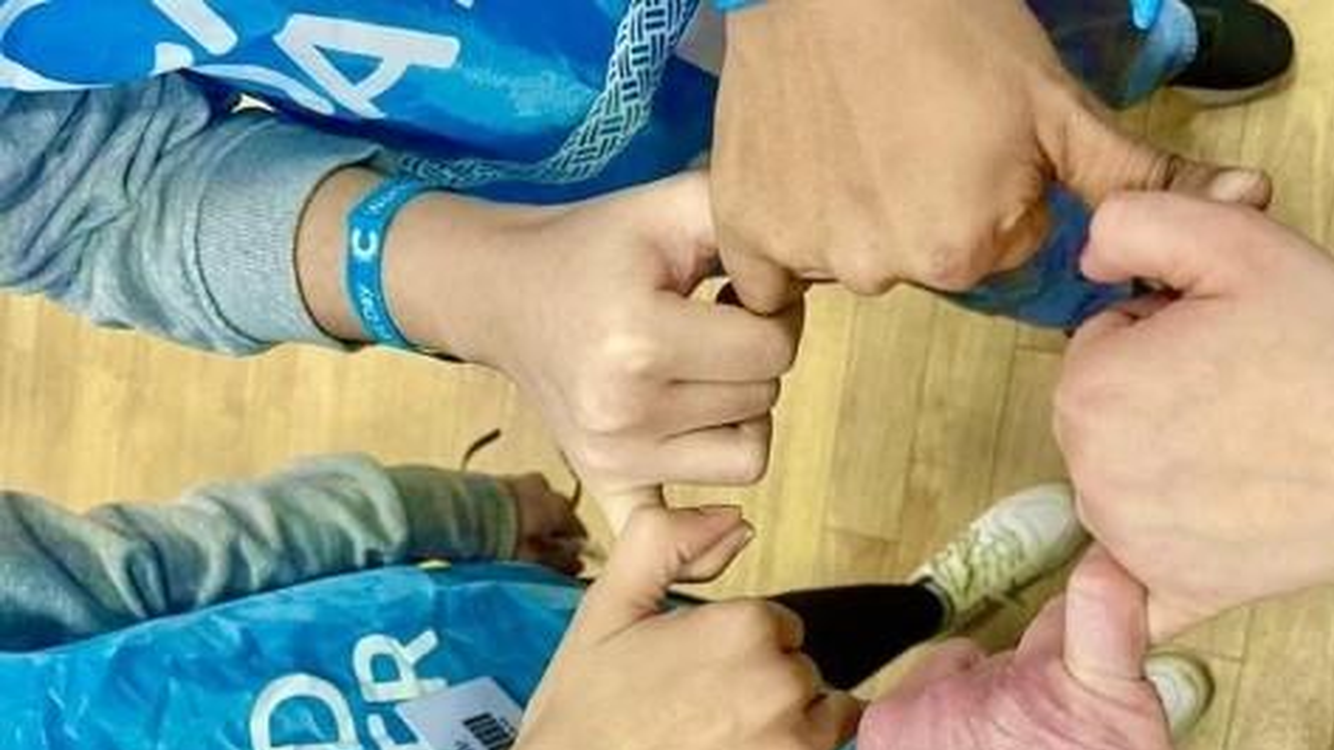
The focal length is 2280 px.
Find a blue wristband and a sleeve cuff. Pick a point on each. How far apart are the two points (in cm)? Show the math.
Blue wristband: at (373, 257), depth ≈ 79.2 cm
Sleeve cuff: at (266, 229), depth ≈ 81.1 cm
Difference in the image plane ≈ 4.4 cm
Depth difference = 81.1 - 79.2 = 1.9 cm
Straight-line distance = √(difference in the image plane² + depth difference²) = √(4.4² + 1.9²) = 4.8 cm
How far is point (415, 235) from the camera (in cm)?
78.7
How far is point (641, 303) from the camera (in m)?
0.726
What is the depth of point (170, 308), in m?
0.843
